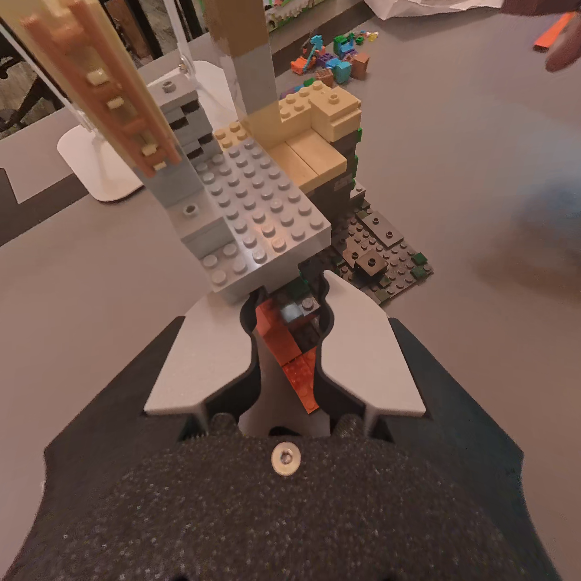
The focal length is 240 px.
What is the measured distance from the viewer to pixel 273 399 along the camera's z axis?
15.8cm

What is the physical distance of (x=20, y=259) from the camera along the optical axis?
234 millimetres

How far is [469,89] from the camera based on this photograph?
25.4 cm

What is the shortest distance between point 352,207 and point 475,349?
0.13 metres

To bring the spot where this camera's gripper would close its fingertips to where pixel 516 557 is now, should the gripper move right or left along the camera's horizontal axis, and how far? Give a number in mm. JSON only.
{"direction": "right", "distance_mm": 39}

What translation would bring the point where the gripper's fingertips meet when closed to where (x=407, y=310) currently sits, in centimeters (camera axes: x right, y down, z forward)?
(8.3, 2.3, 2.6)

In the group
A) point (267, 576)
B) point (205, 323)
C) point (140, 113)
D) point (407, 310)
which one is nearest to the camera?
point (267, 576)

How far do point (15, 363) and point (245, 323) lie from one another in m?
0.22

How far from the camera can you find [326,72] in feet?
0.89

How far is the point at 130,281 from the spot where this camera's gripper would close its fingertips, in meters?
0.15

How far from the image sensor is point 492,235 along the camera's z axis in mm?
185

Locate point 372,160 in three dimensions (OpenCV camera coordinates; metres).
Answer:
(0.078, -0.124, 0.231)

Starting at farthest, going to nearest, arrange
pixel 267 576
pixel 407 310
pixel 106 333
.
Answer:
pixel 106 333, pixel 407 310, pixel 267 576

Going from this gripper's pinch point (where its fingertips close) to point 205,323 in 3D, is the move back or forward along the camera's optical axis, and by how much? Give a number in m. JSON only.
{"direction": "back", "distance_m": 0.056}

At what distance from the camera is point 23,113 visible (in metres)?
1.59

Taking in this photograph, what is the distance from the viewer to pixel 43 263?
0.751 feet

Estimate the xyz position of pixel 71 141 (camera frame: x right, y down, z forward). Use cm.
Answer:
(-26.8, -18.3, 29.8)

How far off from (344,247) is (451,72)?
26.0 cm

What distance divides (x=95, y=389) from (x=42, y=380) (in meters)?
0.05

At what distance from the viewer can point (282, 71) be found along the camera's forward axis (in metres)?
0.31

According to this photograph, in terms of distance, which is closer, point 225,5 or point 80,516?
point 80,516

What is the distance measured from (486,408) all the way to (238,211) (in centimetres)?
17.3

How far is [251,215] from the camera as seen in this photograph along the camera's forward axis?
0.315ft

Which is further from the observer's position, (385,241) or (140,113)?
(385,241)

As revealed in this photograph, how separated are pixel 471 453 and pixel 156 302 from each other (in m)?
0.21

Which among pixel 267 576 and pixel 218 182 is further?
pixel 218 182

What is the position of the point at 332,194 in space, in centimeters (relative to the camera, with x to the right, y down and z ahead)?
(2.8, -6.4, 16.3)
